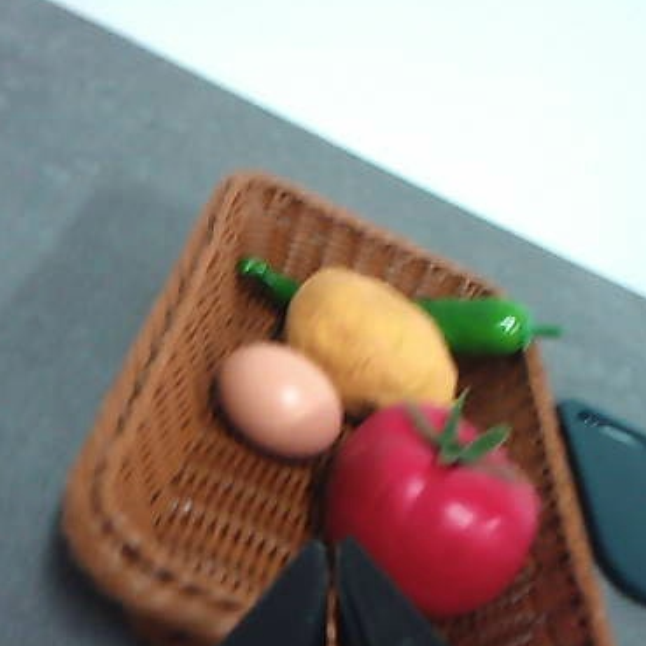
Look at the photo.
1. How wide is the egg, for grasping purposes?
roughly 2.3 inches
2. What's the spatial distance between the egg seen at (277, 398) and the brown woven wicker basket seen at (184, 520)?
roughly 2.5 inches
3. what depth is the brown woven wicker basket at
roughly 12.1 inches
